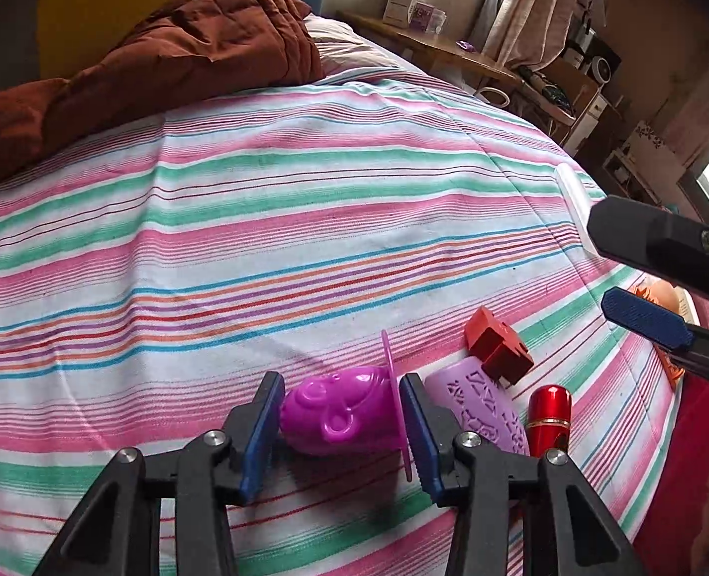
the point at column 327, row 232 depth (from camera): 0.18 meters.
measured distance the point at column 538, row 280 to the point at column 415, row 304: 0.12 meters.
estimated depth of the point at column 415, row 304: 0.16 meters.
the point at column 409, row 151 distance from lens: 0.25 meters.
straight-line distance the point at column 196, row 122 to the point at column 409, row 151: 0.19 meters.
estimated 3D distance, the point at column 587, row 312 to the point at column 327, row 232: 0.22 meters.
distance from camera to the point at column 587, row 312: 0.21 meters.
